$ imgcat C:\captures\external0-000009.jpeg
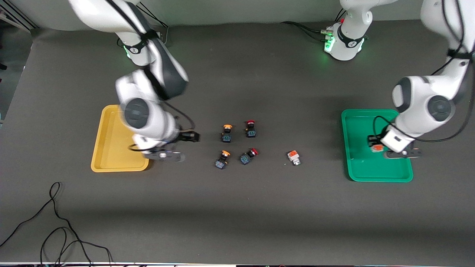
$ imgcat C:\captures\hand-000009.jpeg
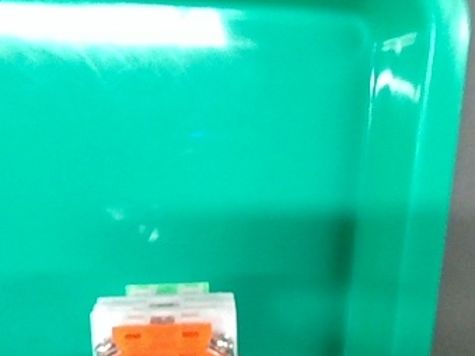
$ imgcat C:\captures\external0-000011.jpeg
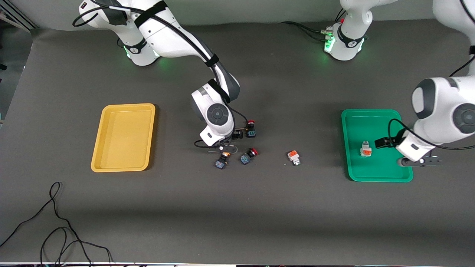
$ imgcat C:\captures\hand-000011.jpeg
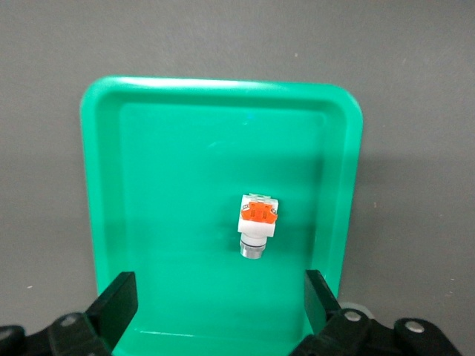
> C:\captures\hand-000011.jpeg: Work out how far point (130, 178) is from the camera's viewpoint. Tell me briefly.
It's roughly 31.0 cm from the lens.
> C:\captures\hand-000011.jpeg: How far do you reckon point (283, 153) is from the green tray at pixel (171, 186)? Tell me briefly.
12.4 cm or so.
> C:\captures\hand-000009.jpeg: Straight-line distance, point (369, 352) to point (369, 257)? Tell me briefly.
About 3.8 cm, straight-line.
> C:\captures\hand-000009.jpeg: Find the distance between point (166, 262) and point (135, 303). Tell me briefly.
It comes to 7.4 cm.
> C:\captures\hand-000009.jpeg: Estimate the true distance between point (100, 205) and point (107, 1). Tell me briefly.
approx 8.0 cm
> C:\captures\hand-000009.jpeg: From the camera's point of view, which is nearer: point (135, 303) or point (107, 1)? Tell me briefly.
I'd say point (135, 303).
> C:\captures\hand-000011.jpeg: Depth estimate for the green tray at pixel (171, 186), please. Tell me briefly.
About 31.1 cm.
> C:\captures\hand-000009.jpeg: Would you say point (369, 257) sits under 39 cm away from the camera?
Yes
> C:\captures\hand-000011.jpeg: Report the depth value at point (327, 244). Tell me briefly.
29.5 cm, roughly.
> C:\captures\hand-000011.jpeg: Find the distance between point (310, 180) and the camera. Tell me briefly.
Roughly 30.3 cm from the viewpoint.
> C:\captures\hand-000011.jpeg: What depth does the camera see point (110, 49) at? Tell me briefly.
Maybe 28.1 cm.
